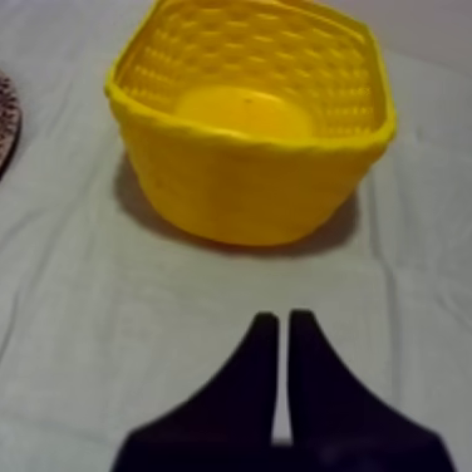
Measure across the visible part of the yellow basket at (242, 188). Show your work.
Actual size ~ 16.6 cm
Edge pixels: (118, 123), (397, 123)
Apparent size = 397 - 118 = 279 px
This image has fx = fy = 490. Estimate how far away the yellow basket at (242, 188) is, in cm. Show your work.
Distance from the camera = focal length * actual size / apparent size = 490 * 16.6 / 279 = 29.2 cm
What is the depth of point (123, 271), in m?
0.299
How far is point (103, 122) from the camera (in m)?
0.386
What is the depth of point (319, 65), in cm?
43.0
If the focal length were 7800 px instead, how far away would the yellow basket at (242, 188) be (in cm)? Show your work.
Distance from the camera = focal length * actual size / apparent size = 7800 * 16.6 / 279 = 464.1 cm
